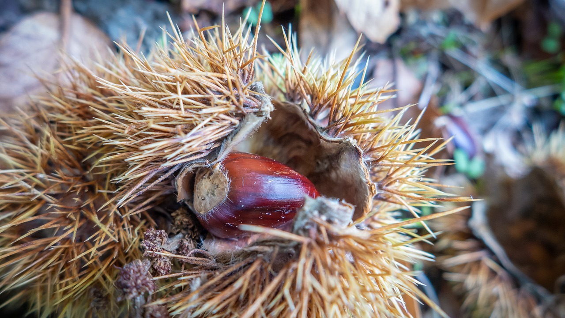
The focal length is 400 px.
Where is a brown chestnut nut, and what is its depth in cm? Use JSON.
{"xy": [248, 193], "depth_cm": 8.4}
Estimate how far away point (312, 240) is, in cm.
7.2
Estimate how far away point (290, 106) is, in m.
0.10
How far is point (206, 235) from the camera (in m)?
0.10
